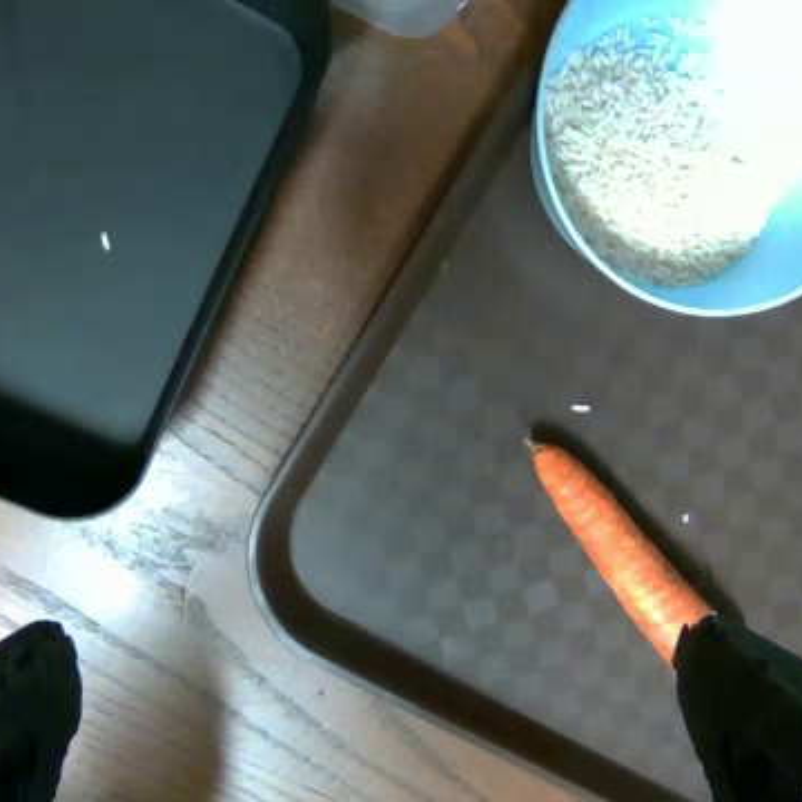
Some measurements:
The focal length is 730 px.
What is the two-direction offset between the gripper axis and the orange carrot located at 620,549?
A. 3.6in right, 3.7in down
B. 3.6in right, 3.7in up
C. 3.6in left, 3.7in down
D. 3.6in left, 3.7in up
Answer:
A. 3.6in right, 3.7in down
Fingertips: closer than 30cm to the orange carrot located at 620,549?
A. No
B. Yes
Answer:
B. Yes
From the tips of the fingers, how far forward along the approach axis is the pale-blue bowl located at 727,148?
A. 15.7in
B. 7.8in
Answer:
B. 7.8in
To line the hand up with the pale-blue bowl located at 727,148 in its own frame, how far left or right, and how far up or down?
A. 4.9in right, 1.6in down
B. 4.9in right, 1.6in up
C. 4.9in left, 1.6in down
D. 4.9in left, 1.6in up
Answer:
B. 4.9in right, 1.6in up
